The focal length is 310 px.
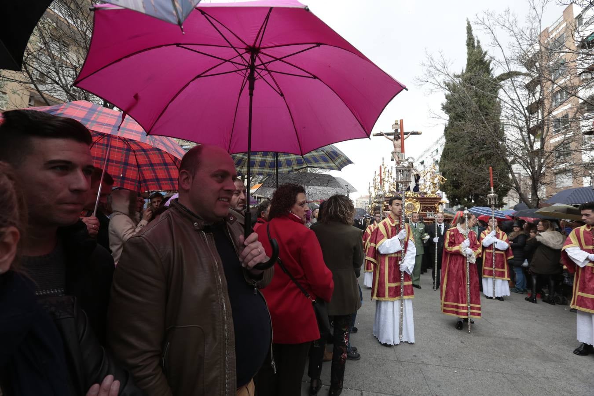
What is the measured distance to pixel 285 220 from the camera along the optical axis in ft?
9.20

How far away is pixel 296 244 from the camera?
267cm

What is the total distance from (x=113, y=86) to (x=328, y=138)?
5.89 ft

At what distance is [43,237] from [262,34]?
153cm

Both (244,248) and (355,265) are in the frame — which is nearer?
(244,248)

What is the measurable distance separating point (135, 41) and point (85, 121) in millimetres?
1136

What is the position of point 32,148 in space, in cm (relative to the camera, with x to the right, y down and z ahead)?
(-102, -19, 118)

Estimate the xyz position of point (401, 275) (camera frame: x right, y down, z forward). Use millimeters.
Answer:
(1773, 1312, 5188)

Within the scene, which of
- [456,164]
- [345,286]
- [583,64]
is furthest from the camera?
[456,164]

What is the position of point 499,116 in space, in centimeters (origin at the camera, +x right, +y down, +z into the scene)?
(856, -343, 1297)

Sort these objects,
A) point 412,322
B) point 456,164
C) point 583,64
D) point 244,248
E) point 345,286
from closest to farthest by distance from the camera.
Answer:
point 244,248
point 345,286
point 412,322
point 583,64
point 456,164

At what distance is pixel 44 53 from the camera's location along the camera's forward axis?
24.5ft

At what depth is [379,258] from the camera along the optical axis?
5.41 m

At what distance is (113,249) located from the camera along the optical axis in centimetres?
281

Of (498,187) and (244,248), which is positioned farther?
(498,187)

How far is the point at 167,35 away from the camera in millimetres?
1847

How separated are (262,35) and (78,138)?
1178mm

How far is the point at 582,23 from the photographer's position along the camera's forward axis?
7.89m

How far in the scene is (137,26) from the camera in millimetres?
1752

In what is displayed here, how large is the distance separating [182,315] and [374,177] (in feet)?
75.5

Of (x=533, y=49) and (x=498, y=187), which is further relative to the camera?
(x=498, y=187)

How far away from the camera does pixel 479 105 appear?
18.4 metres

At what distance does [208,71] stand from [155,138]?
3.27 feet
